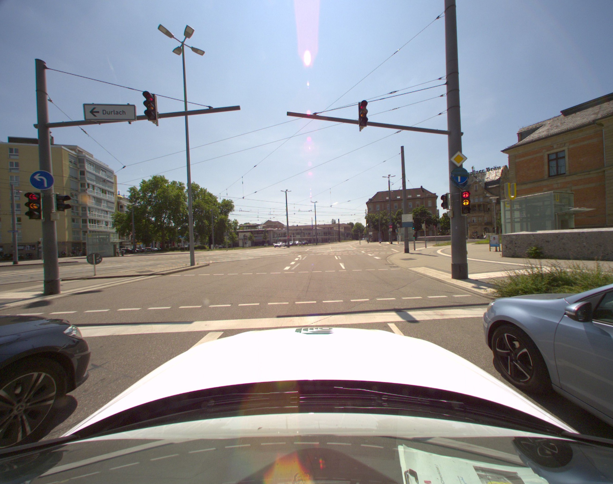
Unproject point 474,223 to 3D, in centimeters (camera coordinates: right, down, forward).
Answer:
(5591, -587, 7822)

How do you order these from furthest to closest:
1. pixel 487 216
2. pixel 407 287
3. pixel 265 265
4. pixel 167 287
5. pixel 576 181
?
pixel 487 216
pixel 576 181
pixel 265 265
pixel 167 287
pixel 407 287

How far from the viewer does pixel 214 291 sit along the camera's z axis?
7230mm

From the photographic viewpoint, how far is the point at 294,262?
53.5 feet

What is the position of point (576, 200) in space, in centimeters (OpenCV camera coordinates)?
(2571, -381, 2215)

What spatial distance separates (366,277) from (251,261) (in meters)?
10.9

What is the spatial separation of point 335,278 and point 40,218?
66943 mm

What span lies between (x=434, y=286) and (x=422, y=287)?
0.48 metres

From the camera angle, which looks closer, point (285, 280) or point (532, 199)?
point (285, 280)

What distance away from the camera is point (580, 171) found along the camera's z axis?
21.9 metres

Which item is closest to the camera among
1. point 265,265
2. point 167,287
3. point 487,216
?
point 167,287

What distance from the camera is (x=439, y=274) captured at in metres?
9.63

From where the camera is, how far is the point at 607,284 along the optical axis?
1753 mm

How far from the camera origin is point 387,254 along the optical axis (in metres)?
21.7

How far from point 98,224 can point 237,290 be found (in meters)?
69.7

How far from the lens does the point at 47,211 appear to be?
153 ft

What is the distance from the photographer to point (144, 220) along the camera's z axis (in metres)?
56.7

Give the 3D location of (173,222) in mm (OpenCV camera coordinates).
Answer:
(-35519, -4539, 59298)

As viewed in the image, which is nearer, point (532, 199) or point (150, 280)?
point (150, 280)

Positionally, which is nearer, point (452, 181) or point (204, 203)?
point (452, 181)

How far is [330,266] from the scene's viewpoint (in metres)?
13.6

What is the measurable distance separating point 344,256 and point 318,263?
617cm

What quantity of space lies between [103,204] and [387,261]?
7274 cm
